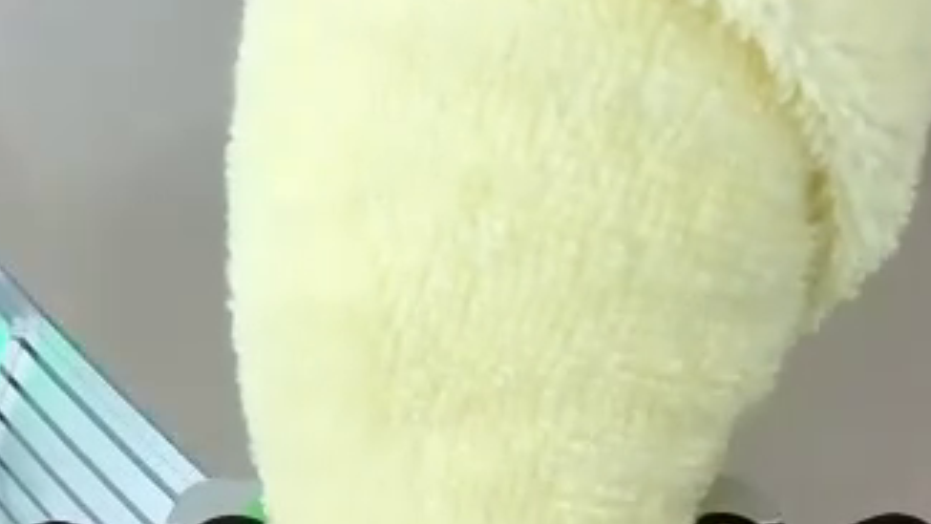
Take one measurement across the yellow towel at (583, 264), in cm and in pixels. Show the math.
Physical size ≈ 5.7 cm
Endpoints: (231, 168), (809, 326)
Apparent size = √((809 - 231)² + (326 - 168)²) = 599 px
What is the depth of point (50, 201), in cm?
39.8
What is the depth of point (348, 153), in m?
0.089
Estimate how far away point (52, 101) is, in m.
0.397
